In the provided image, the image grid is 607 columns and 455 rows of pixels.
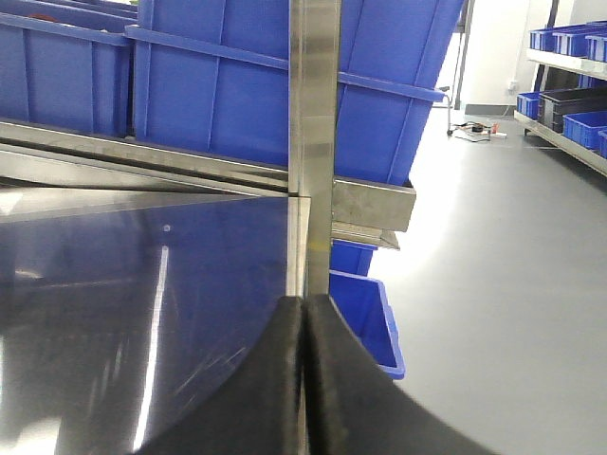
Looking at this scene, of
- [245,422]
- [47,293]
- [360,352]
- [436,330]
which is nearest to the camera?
[245,422]

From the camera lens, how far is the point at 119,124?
0.754m

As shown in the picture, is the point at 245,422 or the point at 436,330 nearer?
the point at 245,422

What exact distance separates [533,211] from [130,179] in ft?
8.156

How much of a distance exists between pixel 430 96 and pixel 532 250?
1.807 metres

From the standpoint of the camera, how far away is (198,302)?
421 millimetres

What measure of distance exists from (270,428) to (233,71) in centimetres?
68.5

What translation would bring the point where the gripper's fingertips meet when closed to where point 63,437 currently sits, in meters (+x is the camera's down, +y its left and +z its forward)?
(0.106, 0.144, 0.163)

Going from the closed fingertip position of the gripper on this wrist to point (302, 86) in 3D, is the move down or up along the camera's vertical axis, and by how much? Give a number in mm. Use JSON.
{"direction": "up", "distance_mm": 194}

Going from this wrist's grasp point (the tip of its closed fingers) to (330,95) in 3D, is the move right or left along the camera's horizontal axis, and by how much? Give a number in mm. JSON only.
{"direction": "right", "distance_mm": 36}

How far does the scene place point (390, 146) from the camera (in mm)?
737

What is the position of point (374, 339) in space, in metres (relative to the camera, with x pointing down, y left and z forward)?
(0.313, -0.173, 1.148)

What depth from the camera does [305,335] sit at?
100mm

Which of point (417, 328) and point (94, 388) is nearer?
point (94, 388)

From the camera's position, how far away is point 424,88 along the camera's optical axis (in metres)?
0.702

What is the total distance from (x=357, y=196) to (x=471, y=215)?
205.0 cm

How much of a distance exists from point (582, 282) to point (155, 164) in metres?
1.909

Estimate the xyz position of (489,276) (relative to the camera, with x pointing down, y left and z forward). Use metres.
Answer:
(0.276, -0.792, 2.005)

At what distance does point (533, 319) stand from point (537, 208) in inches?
45.92

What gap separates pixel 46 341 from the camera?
1.193ft

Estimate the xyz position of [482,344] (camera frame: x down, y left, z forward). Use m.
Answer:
(0.450, -0.603, 1.595)

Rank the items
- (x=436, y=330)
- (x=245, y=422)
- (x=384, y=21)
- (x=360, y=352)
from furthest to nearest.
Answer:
1. (x=436, y=330)
2. (x=384, y=21)
3. (x=360, y=352)
4. (x=245, y=422)

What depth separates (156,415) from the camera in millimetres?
303

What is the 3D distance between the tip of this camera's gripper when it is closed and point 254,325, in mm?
282

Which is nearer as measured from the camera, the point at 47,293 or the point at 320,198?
the point at 47,293

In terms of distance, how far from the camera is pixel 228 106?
72.1 cm

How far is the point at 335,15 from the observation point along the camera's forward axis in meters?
0.578
